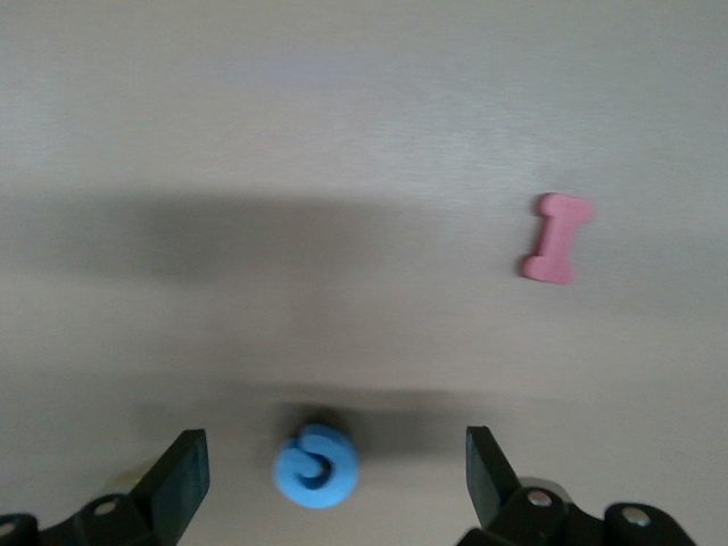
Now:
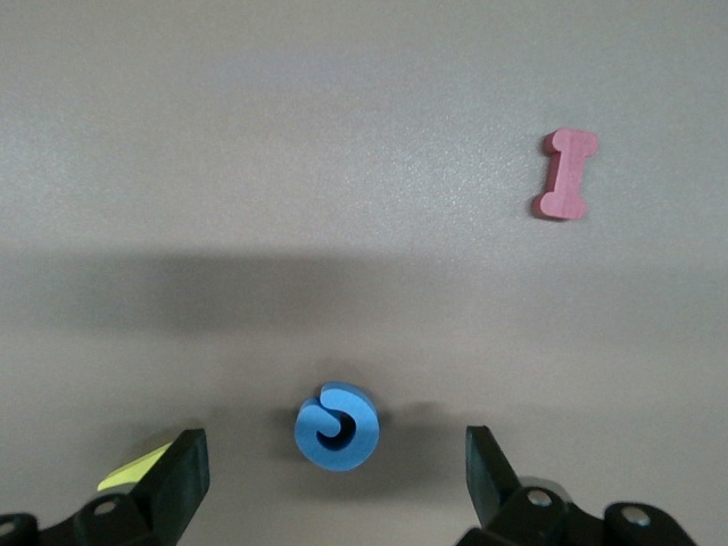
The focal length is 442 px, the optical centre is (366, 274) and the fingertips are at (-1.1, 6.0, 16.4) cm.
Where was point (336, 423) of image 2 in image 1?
[316, 466]
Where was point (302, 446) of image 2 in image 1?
[281, 485]
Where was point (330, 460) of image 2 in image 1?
[310, 497]
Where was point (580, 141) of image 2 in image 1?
[574, 208]
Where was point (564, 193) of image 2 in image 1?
[553, 258]
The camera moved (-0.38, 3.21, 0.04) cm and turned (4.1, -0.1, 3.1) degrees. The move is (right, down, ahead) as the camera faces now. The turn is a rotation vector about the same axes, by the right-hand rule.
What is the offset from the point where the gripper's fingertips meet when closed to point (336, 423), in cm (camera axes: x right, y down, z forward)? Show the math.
In image 1: (316, 466)
Lens distortion: small
With the camera's turn undone = (316, 466) rotated by (-4.1, 0.1, -3.1) degrees = (327, 507)
Disparity in y = 507 - 423 = 84 px
Pixels from centre = 507 - 274 = 233 px
Depth = (focal length * move down - pixels from centre * move ahead) / disparity = (442 * 3.21 - 233 * 0.04) / 84 = (1418.82 - 9.32) / 84 = 1409.5 / 84 = 16.8 cm
Right of the camera = (x - centre x) * depth / focal length = (336 - 366) * 16.8 / 442 = -1.1 cm
Down from the camera = (y - centre y) * depth / focal length = (423 - 274) * 16.8 / 442 = 5.7 cm
From the fingertips = (right, down, depth) - fingertips = (-1.1, 5.7, 16.8) - (-1.1, 6.0, 16.4) = (0.0, -0.3, 0.4) cm
Between the fingers? yes
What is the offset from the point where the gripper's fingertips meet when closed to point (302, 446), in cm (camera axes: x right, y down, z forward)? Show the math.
In image 1: (281, 485)
Lens distortion: small
With the camera's turn undone = (281, 485) rotated by (-4.1, 0.1, -3.1) degrees = (291, 530)
Disparity in y = 530 - 446 = 84 px
Pixels from centre = 530 - 274 = 256 px
Depth = (focal length * move down - pixels from centre * move ahead) / disparity = (442 * 3.21 - 256 * 0.04) / 84 = (1418.82 - 10.24) / 84 = 1408.58 / 84 = 16.8 cm
Right of the camera = (x - centre x) * depth / focal length = (302 - 366) * 16.8 / 442 = -2.4 cm
Down from the camera = (y - centre y) * depth / focal length = (446 - 274) * 16.8 / 442 = 6.5 cm
From the fingertips = (right, down, depth) - fingertips = (-2.4, 6.5, 16.8) - (-1.1, 6.0, 16.4) = (-1.3, 0.5, 0.4) cm
Between the fingers? yes
